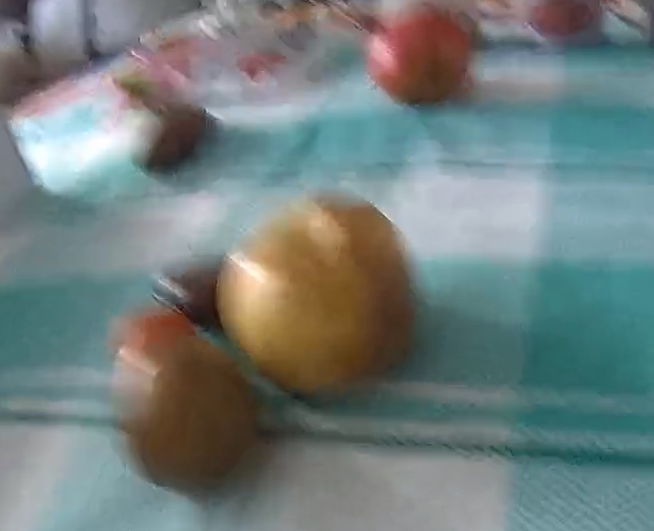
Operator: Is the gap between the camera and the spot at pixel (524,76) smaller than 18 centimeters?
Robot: no
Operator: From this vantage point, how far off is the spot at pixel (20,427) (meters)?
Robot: 0.254 meters
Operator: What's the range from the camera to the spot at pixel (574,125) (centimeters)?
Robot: 34.2 centimeters
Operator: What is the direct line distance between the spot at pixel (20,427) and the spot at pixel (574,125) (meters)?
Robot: 0.328 meters
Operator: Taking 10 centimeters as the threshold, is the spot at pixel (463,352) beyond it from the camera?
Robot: yes
